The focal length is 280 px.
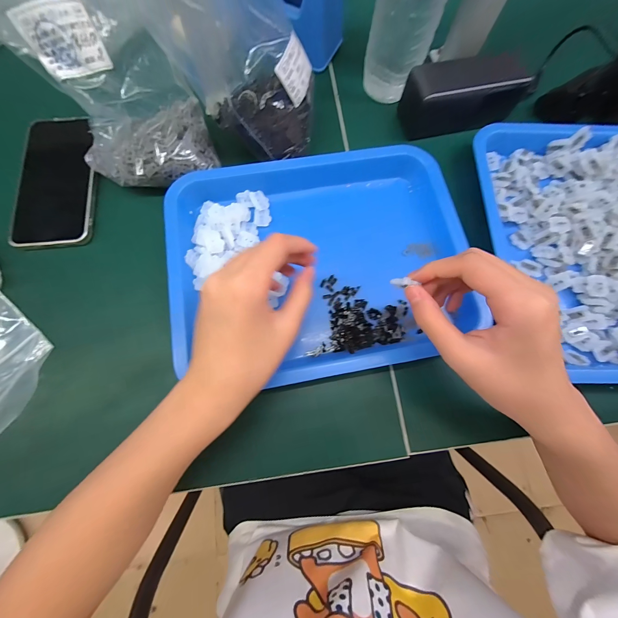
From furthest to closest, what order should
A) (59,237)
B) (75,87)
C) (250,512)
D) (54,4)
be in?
(250,512) > (59,237) > (75,87) > (54,4)

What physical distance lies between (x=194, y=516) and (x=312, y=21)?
3.924 feet

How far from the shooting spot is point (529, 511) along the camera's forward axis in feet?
1.26

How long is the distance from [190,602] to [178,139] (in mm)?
1145

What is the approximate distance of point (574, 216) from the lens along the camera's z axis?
29.2cm

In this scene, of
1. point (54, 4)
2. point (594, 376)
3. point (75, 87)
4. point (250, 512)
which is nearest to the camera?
point (54, 4)

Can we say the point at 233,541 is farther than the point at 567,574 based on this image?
Yes

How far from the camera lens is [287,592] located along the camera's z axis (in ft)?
0.97

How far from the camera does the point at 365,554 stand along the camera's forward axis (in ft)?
1.10

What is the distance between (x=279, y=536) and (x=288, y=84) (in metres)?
0.52

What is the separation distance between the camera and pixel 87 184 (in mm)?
296

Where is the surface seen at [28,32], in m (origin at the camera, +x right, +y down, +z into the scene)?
(-0.194, -0.192, 0.194)

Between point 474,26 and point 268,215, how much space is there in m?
0.31

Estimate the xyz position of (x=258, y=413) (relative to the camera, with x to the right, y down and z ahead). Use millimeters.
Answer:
(-46, 97, 259)

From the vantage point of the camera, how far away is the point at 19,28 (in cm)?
19.2

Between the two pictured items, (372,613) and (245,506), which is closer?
(372,613)

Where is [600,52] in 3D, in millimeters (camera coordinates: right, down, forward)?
(357, -313, 342)

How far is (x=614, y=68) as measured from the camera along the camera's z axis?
0.971 feet

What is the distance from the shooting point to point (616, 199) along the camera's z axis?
286mm

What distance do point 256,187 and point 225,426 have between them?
240mm

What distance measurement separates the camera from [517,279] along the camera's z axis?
0.16m

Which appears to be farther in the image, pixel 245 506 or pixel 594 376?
pixel 245 506

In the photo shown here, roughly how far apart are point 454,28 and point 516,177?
0.627ft
